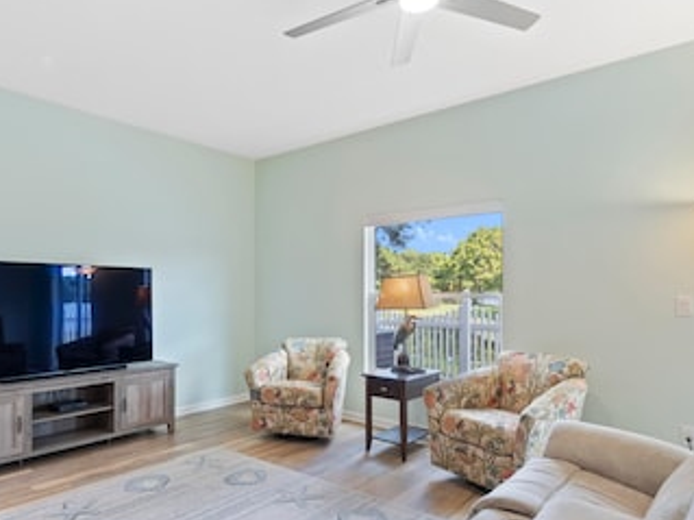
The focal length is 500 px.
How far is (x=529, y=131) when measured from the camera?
153 inches

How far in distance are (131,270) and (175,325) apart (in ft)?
2.88

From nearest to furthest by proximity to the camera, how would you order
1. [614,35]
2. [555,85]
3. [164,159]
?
[614,35] < [555,85] < [164,159]

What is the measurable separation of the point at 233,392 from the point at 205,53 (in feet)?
11.2

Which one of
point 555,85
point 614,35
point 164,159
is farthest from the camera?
point 164,159

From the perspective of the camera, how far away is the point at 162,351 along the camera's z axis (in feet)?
15.1

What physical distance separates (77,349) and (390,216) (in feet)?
9.17

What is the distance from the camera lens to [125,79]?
3515 mm

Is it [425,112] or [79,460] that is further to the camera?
[425,112]

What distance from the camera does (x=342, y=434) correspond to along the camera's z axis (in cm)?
419

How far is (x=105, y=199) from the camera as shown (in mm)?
4222

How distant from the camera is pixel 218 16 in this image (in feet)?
9.11

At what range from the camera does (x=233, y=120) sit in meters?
4.40

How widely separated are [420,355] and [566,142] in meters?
2.11

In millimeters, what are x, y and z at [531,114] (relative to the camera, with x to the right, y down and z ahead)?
(1314, -1039, 3887)

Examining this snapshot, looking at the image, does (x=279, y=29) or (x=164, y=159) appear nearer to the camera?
(x=279, y=29)

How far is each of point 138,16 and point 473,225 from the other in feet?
9.30

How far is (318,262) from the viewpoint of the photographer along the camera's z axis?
5.01 metres

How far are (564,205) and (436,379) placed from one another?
61.0 inches

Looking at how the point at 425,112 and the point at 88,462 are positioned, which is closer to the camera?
the point at 88,462

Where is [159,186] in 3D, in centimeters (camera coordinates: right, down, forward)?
(-179, -68, 466)

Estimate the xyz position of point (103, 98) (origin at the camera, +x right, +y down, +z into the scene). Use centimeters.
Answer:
(-192, -123, 386)

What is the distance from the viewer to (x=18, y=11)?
267cm
